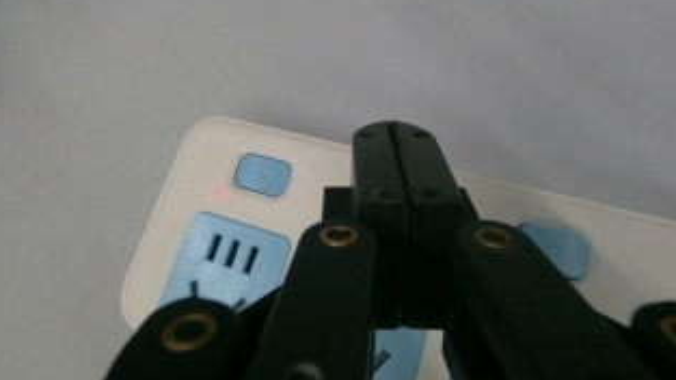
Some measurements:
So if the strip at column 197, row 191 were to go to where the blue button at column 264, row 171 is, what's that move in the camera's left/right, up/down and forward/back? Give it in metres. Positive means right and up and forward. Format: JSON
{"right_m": 0.022, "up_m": 0.007, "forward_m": -0.003}

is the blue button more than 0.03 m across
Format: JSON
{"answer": false}

